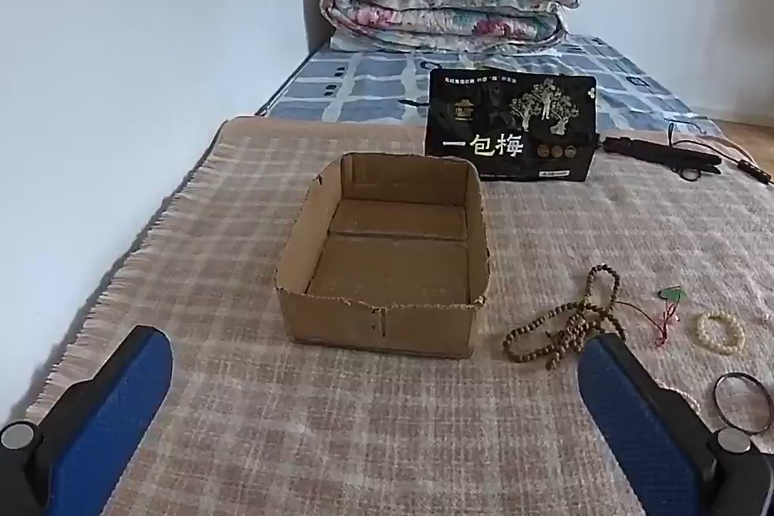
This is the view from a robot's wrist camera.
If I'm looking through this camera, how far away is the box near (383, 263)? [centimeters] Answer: I'd estimate 50.2 cm.
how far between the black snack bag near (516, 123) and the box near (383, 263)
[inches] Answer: About 11.1 in apart.
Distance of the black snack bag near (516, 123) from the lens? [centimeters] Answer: About 63.6 cm from the camera.
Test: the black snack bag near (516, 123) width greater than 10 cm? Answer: Yes.
